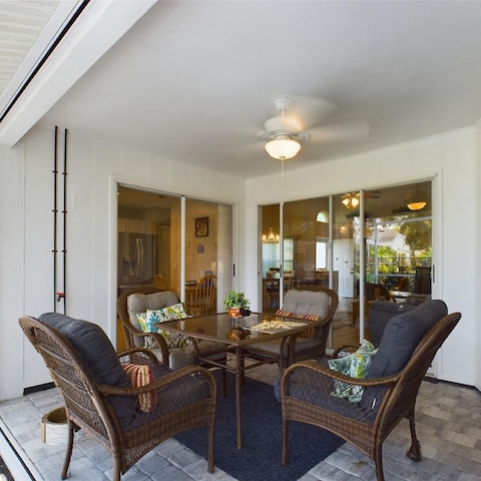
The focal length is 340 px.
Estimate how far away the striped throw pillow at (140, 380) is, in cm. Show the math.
Edges: (129, 363), (150, 411)
True size ≈ 28.5 cm
Size in pixels = √((150 - 129)² + (411 - 363)²) = 52 px
Distance from the camera = focal length · true size / size in pixels = 340 · 28.5 / 52 = 186.3 cm
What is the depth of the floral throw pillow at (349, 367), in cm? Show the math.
Edges: (362, 339), (343, 399)
True size ≈ 36.8 cm
Size in pixels = √((362 - 343)² + (399 - 339)²) = 63 px
Distance from the camera = focal length · true size / size in pixels = 340 · 36.8 / 63 = 198.6 cm
